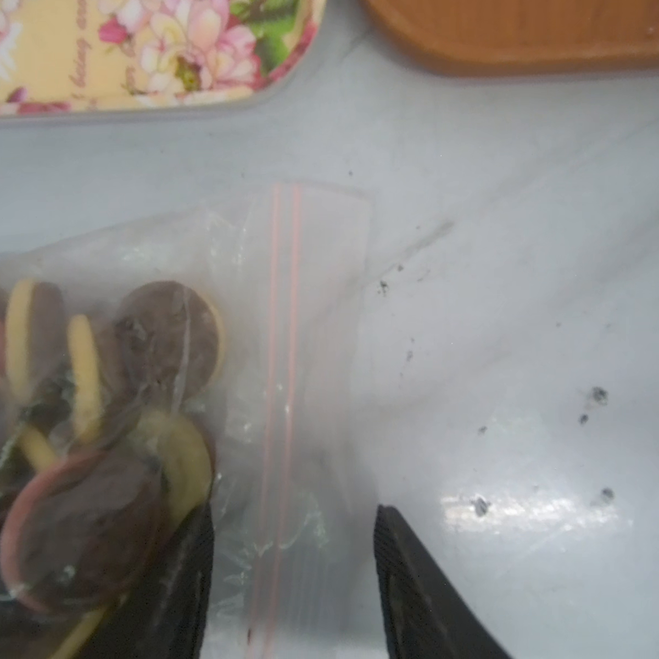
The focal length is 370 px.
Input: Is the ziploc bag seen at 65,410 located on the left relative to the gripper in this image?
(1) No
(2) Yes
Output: 2
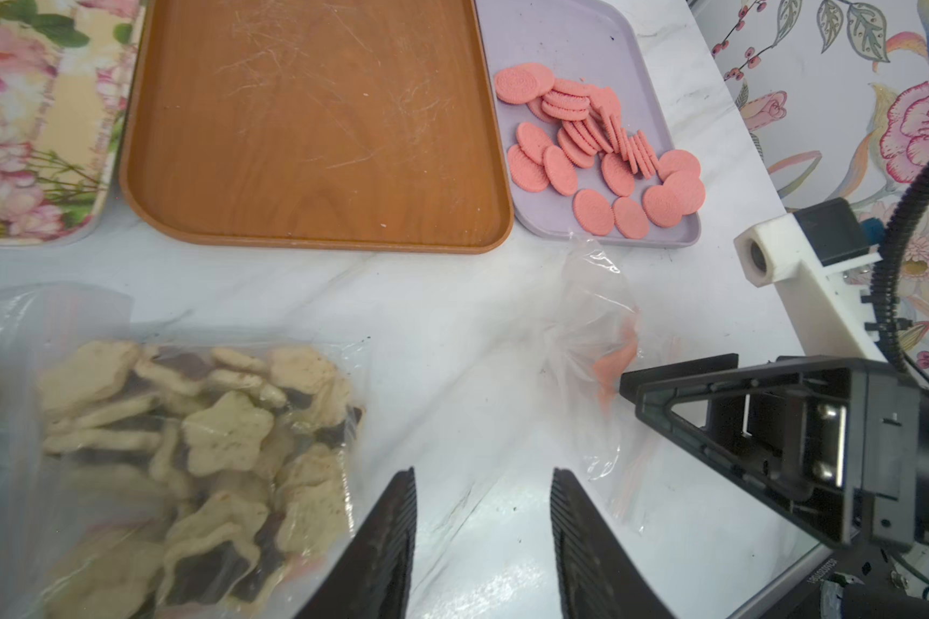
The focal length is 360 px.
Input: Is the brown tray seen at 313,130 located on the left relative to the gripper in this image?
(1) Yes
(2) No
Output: 1
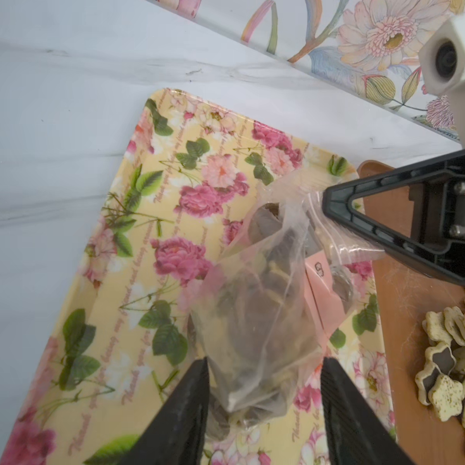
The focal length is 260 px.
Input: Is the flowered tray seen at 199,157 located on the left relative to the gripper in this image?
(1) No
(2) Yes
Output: 2
